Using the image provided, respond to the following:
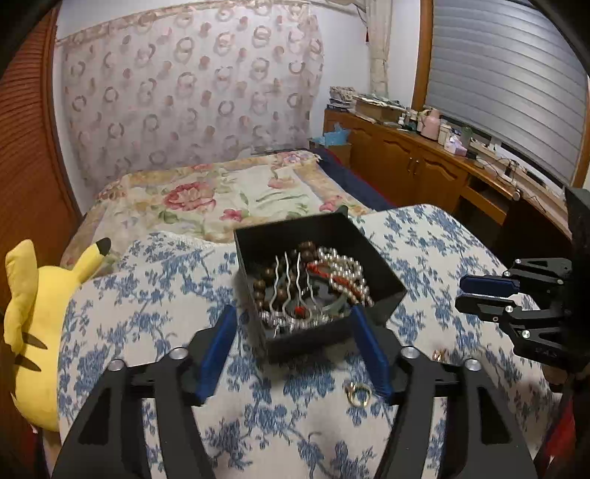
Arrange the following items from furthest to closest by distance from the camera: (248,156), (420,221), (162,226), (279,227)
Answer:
(248,156) → (162,226) → (420,221) → (279,227)

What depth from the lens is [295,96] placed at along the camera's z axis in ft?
5.839

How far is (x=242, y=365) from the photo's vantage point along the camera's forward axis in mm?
176

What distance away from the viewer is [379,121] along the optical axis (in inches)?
59.72

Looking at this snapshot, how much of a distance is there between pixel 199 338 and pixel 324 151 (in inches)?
58.59

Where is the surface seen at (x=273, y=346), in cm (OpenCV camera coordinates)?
(-1.5, 7.5, 14.9)

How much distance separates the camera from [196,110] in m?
1.546

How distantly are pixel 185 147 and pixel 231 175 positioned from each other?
0.935 meters

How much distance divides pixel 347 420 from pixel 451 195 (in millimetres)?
1390

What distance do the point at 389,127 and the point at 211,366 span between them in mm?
1814

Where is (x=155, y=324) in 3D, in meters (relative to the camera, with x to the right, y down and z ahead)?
(-0.146, 0.087, 0.195)

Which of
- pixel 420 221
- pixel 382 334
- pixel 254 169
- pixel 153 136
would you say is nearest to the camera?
pixel 382 334

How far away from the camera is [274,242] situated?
0.824 ft

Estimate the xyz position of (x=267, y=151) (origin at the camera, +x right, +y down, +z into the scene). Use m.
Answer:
(-0.259, -0.831, 2.051)

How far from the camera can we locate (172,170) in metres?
1.155

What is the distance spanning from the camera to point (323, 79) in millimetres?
1813

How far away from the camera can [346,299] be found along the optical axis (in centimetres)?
21.1

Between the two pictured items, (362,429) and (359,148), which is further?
(359,148)

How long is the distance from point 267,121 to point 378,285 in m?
2.008

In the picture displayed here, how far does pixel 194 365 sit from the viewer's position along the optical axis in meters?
0.070

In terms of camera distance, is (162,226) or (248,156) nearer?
(162,226)

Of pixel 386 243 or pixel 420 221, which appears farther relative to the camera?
pixel 420 221

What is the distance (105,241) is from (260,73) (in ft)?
5.888
